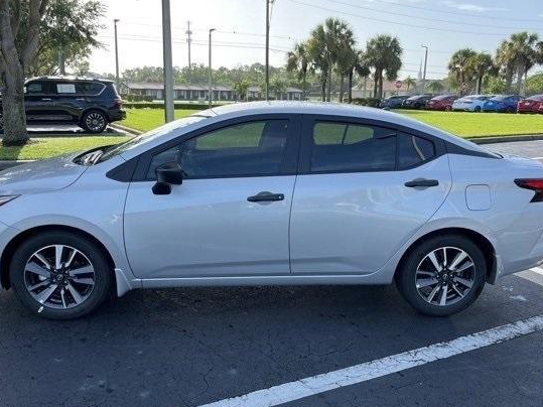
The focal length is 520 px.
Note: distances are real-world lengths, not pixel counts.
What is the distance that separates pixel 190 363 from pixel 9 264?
1551 millimetres

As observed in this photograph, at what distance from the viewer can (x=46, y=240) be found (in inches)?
140

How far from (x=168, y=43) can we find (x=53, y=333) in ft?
30.4

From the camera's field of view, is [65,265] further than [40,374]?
Yes

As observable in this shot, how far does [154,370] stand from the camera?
10.3 ft

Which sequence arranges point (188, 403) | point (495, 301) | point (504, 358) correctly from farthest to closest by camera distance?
point (495, 301), point (504, 358), point (188, 403)

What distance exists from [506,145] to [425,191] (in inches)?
511

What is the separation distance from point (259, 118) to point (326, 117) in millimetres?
503

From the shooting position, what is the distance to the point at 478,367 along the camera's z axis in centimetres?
329

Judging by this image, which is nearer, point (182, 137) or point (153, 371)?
point (153, 371)

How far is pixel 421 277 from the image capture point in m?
3.94

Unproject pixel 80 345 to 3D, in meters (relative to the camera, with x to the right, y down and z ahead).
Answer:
(-1.28, 0.94, 3.39)

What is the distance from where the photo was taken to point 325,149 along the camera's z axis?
379 cm

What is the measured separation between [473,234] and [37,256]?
10.5 feet

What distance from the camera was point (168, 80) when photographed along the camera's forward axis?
38.4 ft

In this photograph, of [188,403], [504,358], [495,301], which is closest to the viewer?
[188,403]

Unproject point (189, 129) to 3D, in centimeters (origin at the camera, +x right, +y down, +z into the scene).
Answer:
(-59, -54, 373)

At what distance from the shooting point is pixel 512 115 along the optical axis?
2989cm

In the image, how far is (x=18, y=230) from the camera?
3.50 metres

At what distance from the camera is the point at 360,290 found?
4463 mm

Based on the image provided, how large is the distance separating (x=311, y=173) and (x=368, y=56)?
5321 centimetres

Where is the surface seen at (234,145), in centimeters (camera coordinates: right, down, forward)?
(-27, -43, 378)
